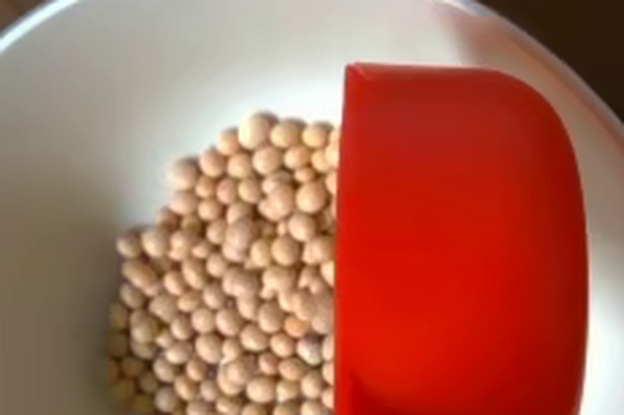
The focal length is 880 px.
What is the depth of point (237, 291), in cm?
21.3
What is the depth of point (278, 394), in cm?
21.5
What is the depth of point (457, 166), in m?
0.100
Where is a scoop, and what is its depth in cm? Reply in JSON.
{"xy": [462, 196], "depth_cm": 9.9}
